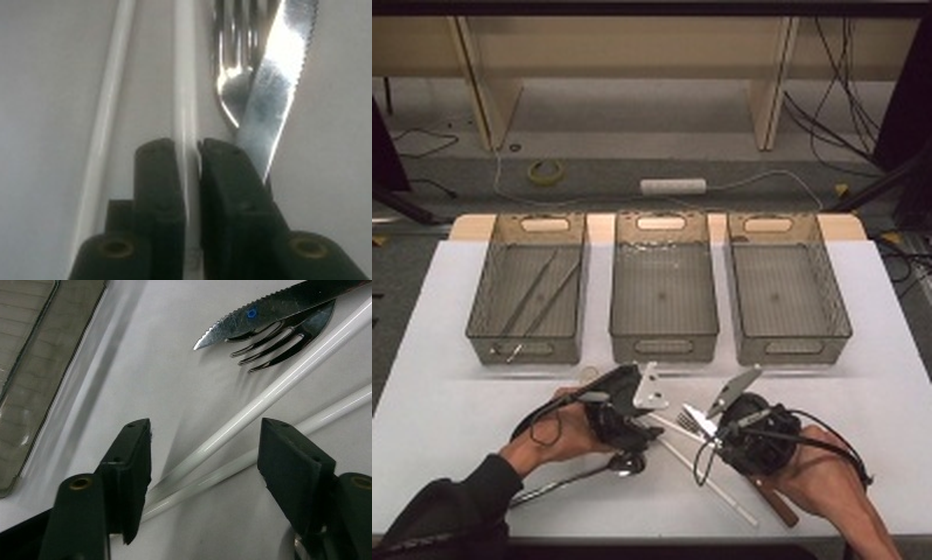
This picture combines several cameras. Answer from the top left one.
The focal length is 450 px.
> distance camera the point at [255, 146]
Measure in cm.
~15 centimeters.
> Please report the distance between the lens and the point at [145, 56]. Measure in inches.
~6 inches.
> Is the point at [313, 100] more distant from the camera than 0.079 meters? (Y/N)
Y.
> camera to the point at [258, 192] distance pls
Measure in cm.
~8 centimeters.
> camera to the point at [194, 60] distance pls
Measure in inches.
~6 inches.
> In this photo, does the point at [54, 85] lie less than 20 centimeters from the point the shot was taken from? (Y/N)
Y.
